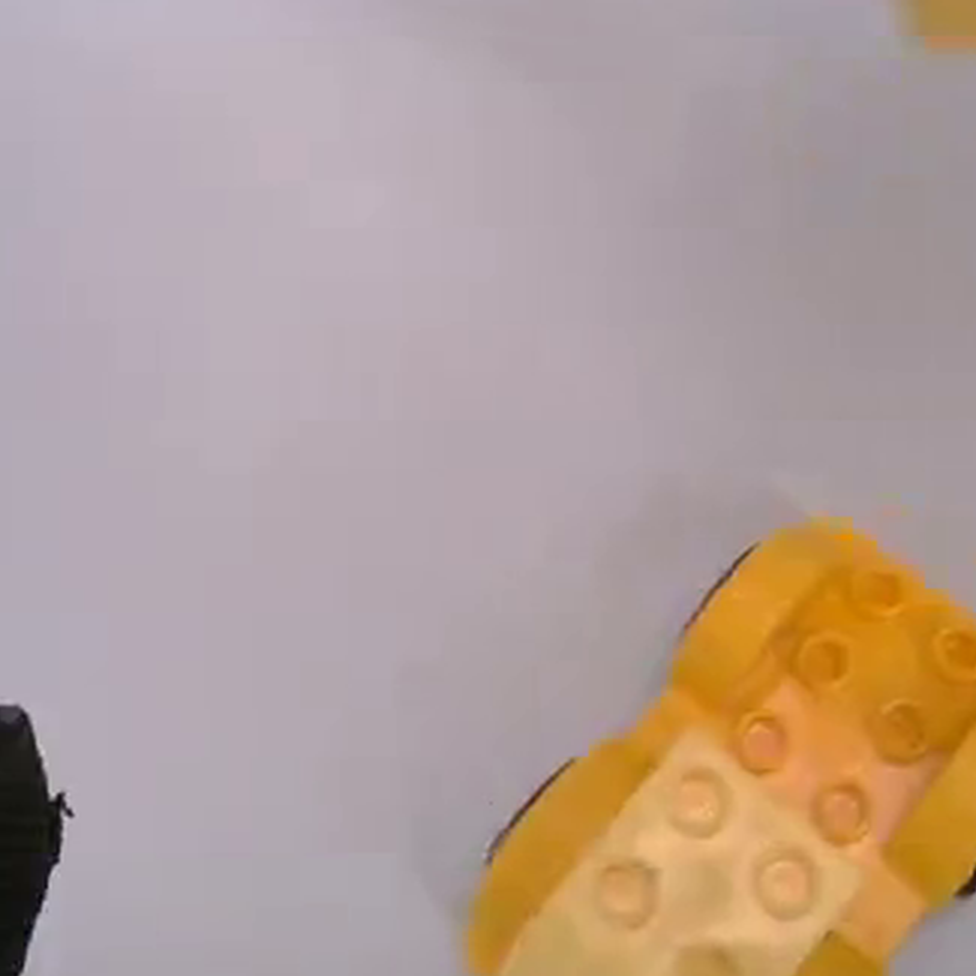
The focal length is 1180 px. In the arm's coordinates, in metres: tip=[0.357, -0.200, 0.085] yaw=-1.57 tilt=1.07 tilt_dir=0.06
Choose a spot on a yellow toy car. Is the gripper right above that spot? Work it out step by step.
Yellow toy car: pixel (839, 761)
Spot straight below the gripper: (682, 919)
Offset right in the image ≈ 0.025 m
Offset up in the image ≈ 0.025 m
Image right, in the arm's axes = (cos(yaw), sin(yaw)) = (cos(-1.57), sin(-1.57)) = (0.001, -1.000)
Image up, in the arm's axes = (-sin(yaw), cos(yaw)) = (1.000, 0.001)
Move = offset right × image right + offset up × image up = 0.025 × (0.001, -1.000) + 0.025 × (1.000, 0.001) = (0.025, -0.025) m
New position = tip + move = (0.357, -0.200) + (0.025, -0.025) = (0.382, -0.225) m
Length of the move = √(0.025² + (-0.025)²) = 0.035 m
Lined up (within 0.02 m)? 0.035 ≥ 0.02, so no
